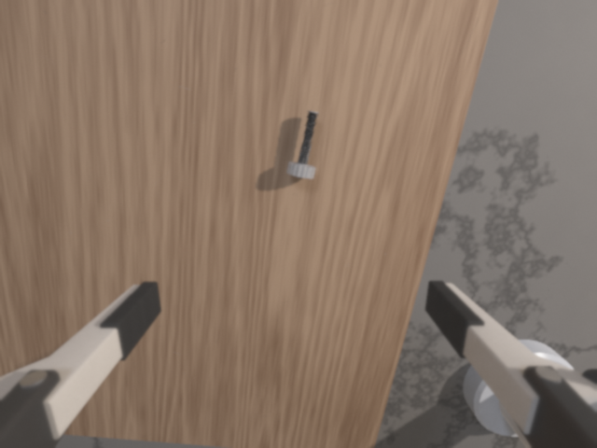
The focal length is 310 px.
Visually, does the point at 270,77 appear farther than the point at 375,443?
No

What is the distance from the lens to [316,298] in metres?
0.253

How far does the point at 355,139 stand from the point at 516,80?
0.373 feet

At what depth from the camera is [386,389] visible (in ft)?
0.927

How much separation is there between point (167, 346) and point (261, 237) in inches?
5.06

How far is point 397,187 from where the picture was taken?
228 millimetres

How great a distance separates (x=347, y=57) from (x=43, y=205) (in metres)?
0.240

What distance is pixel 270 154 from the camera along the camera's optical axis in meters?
0.219

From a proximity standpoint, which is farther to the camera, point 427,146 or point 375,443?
point 375,443

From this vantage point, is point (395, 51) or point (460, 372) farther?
point (460, 372)

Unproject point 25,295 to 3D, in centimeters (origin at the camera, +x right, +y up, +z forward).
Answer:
(-21.7, -5.7, 24.7)

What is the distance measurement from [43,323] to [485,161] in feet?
1.211

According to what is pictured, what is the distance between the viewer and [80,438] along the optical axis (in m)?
0.291

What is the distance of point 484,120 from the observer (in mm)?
216

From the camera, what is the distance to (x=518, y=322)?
0.265m

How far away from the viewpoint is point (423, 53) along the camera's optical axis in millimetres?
203

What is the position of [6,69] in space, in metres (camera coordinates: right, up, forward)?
(-0.188, 0.100, 0.200)
